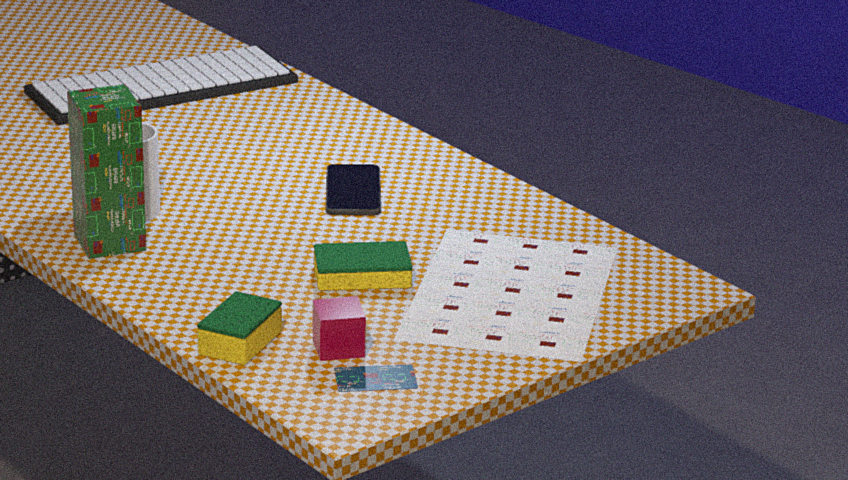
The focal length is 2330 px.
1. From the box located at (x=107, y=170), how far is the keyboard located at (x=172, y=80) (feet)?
1.8 ft
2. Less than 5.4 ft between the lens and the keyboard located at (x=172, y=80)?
nope
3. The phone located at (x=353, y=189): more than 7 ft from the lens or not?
yep
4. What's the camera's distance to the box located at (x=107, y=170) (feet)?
8.9 ft
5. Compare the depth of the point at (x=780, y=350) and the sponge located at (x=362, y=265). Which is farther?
the point at (x=780, y=350)
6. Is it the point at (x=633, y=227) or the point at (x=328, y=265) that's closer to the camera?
the point at (x=328, y=265)
